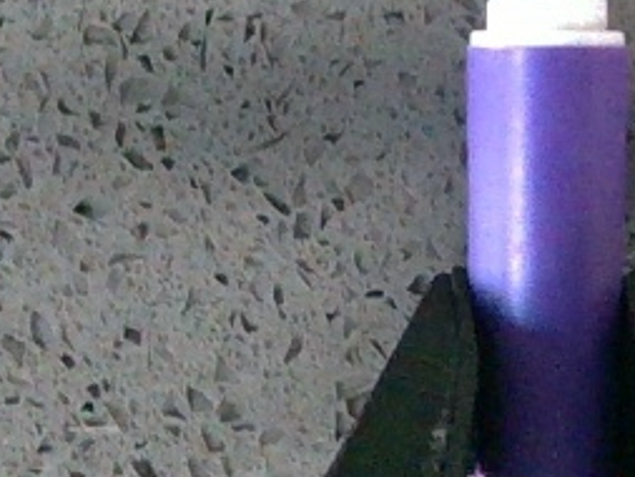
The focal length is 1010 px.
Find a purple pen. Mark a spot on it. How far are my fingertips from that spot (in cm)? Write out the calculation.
Where the fingertips would meet: pixel (531, 316), depth ≈ 10.2 cm
Purple pen: pixel (548, 66), depth ≈ 8.8 cm
Ahead = object depth - fingertip depth = 8.8 - 10.2 = -1.4 cm
Right of the fingertips ≈ 0.0 cm
Down from the fingertips ≈ -2.5 cm
Distance = √(ahead² + right² + down²) = √((-1.4)² + 0.0² + (-2.5)²) = 2.9 cm
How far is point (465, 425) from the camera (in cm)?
7.8
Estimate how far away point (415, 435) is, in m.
0.075
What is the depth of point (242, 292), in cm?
10.8
